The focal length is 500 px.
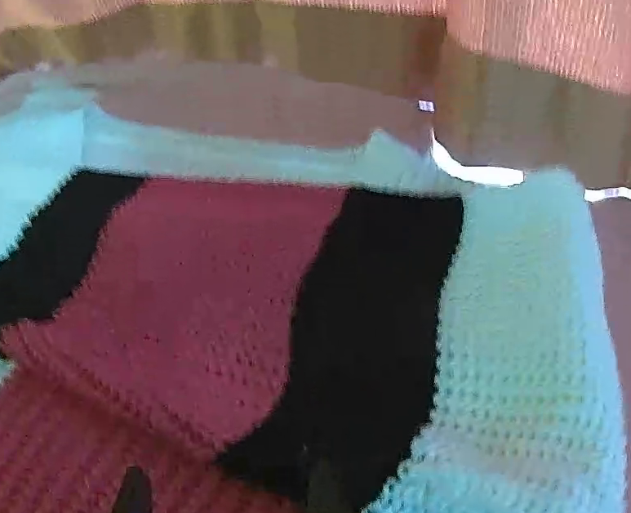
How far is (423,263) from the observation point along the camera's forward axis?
214 mm

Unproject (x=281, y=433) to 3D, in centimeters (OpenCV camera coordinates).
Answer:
(-1.0, 5.4, 14.8)

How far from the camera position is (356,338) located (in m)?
0.18

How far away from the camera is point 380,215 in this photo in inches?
9.46

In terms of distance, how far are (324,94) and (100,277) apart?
22.4cm

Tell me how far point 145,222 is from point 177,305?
0.06 m

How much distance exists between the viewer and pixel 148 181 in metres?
0.26

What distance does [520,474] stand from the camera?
134 mm

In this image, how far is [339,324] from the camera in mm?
185

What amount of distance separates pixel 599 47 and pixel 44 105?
40.5cm

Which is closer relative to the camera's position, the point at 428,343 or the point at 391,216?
the point at 428,343

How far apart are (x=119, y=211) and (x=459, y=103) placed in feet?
0.68

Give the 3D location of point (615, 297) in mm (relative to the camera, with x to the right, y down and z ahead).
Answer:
(153, 12, 223)

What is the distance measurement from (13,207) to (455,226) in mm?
231

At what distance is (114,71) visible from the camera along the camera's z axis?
38.7 centimetres

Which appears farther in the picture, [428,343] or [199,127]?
[199,127]

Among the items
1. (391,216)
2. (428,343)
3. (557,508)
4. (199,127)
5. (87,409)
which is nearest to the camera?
(557,508)

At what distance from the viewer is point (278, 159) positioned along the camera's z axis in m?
0.28

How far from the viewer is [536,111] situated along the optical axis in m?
0.27

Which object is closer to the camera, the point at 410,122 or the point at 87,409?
the point at 87,409

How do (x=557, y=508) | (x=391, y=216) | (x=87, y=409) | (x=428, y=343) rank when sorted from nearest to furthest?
1. (x=557, y=508)
2. (x=87, y=409)
3. (x=428, y=343)
4. (x=391, y=216)

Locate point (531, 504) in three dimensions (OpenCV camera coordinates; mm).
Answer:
(66, 67, 125)

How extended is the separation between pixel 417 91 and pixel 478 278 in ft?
0.65
